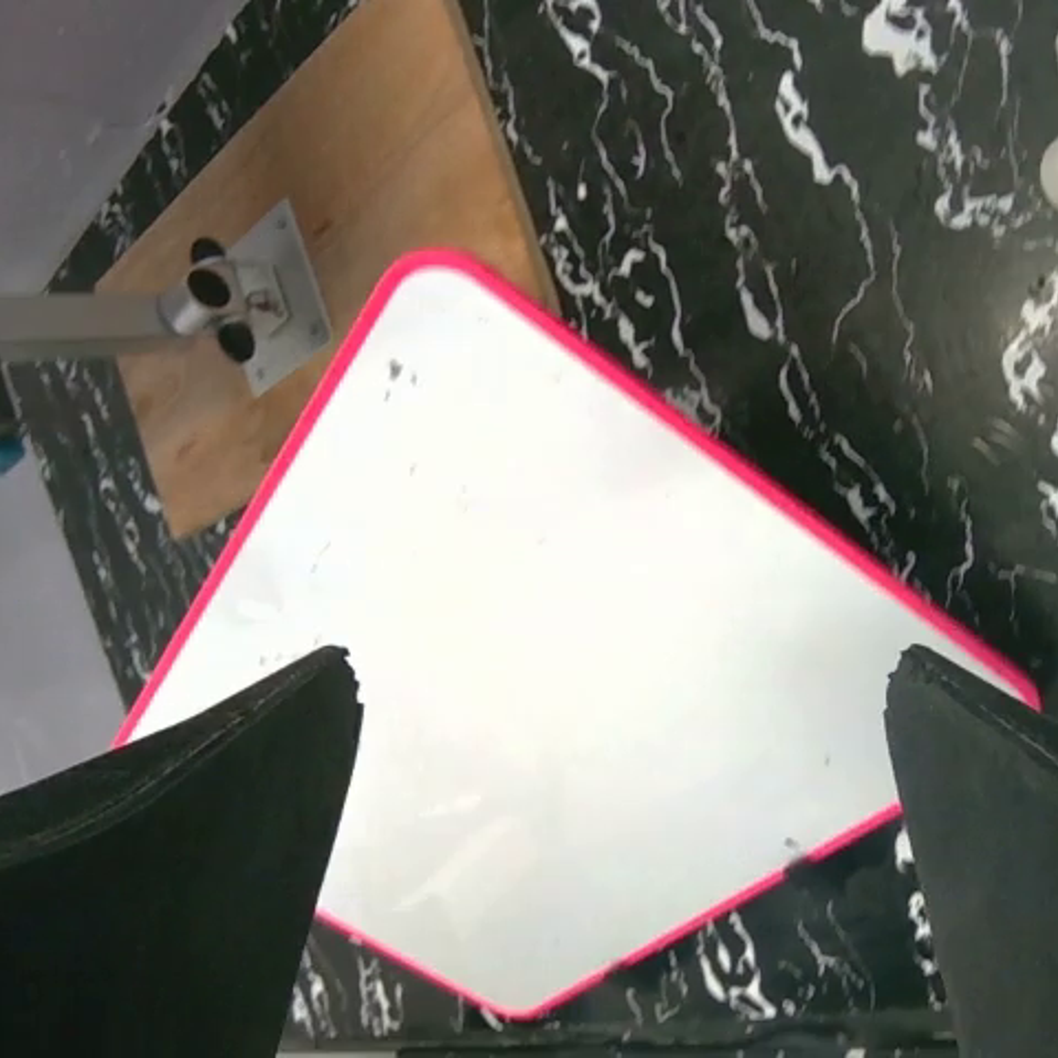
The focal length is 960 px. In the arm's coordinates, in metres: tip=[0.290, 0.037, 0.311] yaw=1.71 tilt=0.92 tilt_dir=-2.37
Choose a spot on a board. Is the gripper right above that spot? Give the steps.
Board: at (627, 638)
Going straight down, the gripper lands at: (1053, 477)
Gap right in the image: about -0.134 m
Gap up in the image: about -0.064 m
Image right, in the arm's axes = (cos(yaw), sin(yaw)) = (cos(1.71), sin(1.71)) = (-0.139, 0.990)
Image up, in the arm's axes = (-sin(yaw), cos(yaw)) = (-0.990, -0.139)
Move = gap right * image right + gap up * image up = -0.134 * (-0.139, 0.990) + (-0.064) * (-0.990, -0.139) = (0.082, -0.124) m
New position = tip + move = (0.290, 0.037) + (0.082, -0.124) = (0.372, -0.087) m
Distance to move = sqrt(0.082^2 + (-0.124)^2) = 0.149 m
Lined up (within 0.02 m)? 0.149 >= 0.02, so no
